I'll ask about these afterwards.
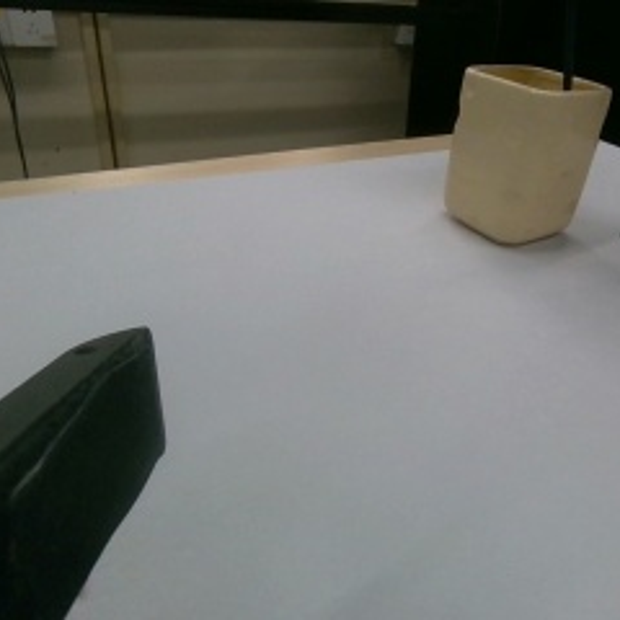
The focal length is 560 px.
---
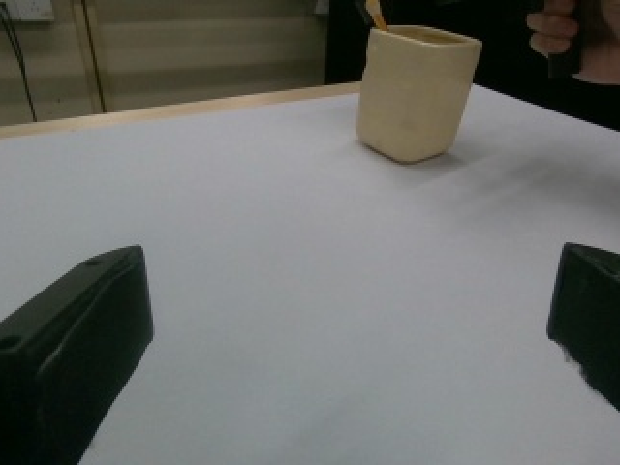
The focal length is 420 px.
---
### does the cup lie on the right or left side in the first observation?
right

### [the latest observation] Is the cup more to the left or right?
right

